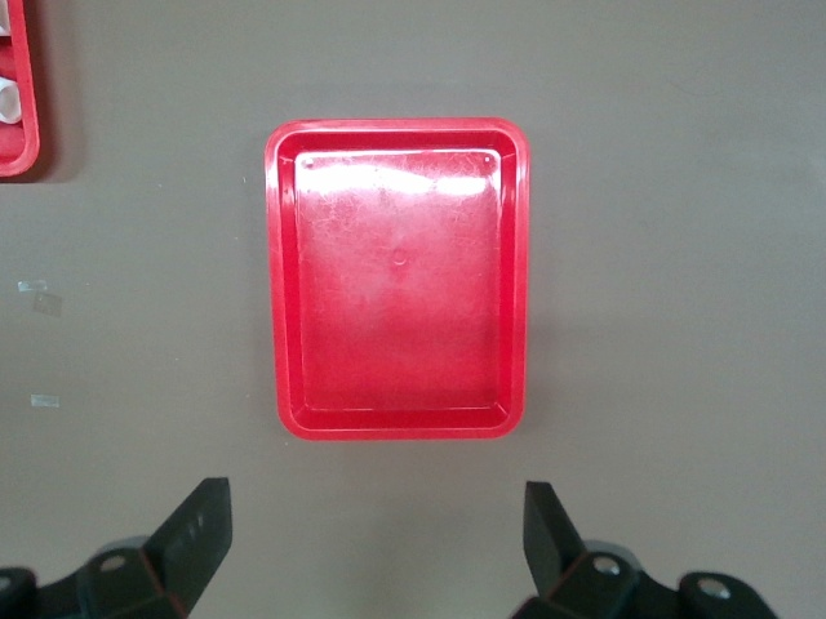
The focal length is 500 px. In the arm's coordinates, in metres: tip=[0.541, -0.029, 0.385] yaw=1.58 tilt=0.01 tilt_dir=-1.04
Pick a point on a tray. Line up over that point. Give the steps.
Tray: pixel (396, 218)
Where the gripper would land: (405, 323)
Gap right in the picture ~ -0.008 m
Gap up in the picture ~ 0.114 m
Picture right, in the arm's axes = (cos(yaw), sin(yaw)) = (cos(1.58), sin(1.58)) = (-0.009, 1.000)
Picture up, in the arm's axes = (-sin(yaw), cos(yaw)) = (-1.000, -0.009)
Move = gap right * picture right + gap up * picture up = -0.008 * (-0.009, 1.000) + 0.114 * (-1.000, -0.009) = (-0.114, -0.009) m
Goal = tip + move = (0.541, -0.029) + (-0.114, -0.009) = (0.427, -0.038) m
Distance to move = sqrt((-0.114)**2 + (-0.009)**2) = 0.114 m
Already lined up (within 0.02 m)? 0.114 >= 0.02, so no
